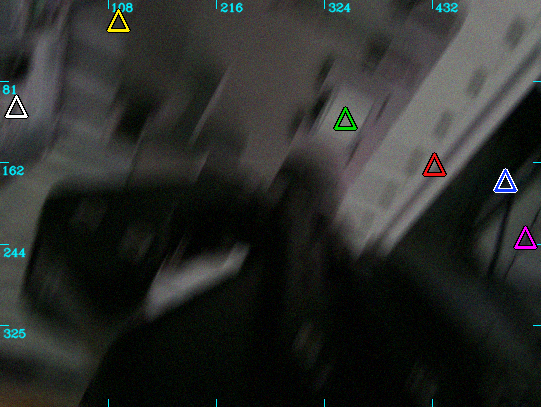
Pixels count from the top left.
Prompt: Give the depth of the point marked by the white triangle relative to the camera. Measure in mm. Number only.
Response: 246

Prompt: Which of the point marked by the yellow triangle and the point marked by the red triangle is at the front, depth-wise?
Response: point marked by the yellow triangle

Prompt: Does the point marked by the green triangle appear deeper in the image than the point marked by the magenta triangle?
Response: Nope

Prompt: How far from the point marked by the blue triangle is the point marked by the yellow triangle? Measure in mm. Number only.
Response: 1361

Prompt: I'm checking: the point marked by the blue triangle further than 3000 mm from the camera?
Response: Nope

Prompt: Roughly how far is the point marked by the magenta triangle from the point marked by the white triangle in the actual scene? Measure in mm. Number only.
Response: 1559

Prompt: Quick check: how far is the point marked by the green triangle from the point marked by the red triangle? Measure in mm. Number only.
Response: 108

